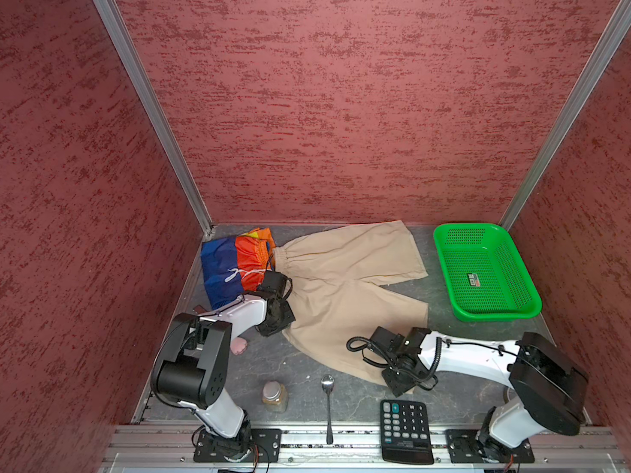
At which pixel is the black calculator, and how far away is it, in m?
(407, 431), 0.757 m
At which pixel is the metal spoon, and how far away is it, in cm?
(328, 381), 84.7 cm
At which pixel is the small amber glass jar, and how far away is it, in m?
(274, 395), 0.723 m
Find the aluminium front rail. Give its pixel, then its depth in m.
(575, 448), 0.772 m
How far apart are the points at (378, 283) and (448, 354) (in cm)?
50.4
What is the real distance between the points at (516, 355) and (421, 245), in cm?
73.7
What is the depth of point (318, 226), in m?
1.25
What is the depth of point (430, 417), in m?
0.80
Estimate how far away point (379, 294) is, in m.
1.03
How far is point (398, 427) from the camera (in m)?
0.76
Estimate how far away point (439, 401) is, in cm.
82.7
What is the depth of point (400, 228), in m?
1.22
